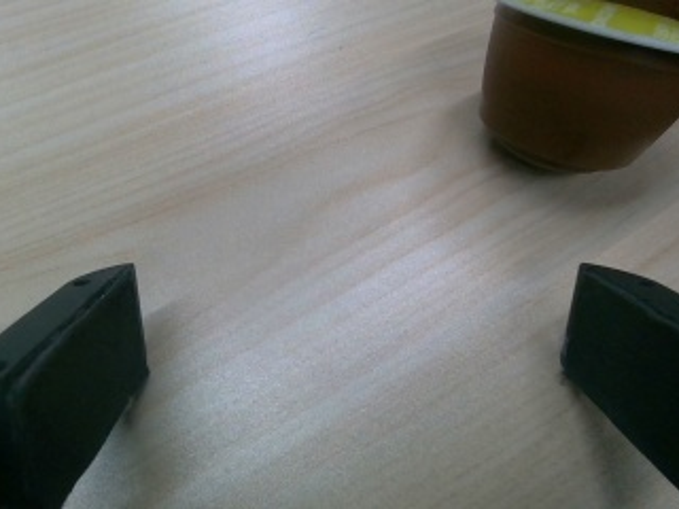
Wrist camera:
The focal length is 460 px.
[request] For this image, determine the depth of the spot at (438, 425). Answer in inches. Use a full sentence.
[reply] Measured from the camera, the spot at (438, 425) is 3.9 in away.
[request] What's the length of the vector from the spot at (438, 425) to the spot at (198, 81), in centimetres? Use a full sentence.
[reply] The distance from the spot at (438, 425) to the spot at (198, 81) is 11.7 cm.
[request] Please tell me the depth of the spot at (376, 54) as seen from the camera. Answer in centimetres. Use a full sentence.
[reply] The depth of the spot at (376, 54) is 14.7 cm.
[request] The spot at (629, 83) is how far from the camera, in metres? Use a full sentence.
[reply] In camera coordinates, the spot at (629, 83) has a depth of 0.094 m.
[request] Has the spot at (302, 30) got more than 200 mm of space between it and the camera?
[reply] No.
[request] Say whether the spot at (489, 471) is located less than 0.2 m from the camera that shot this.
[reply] Yes.
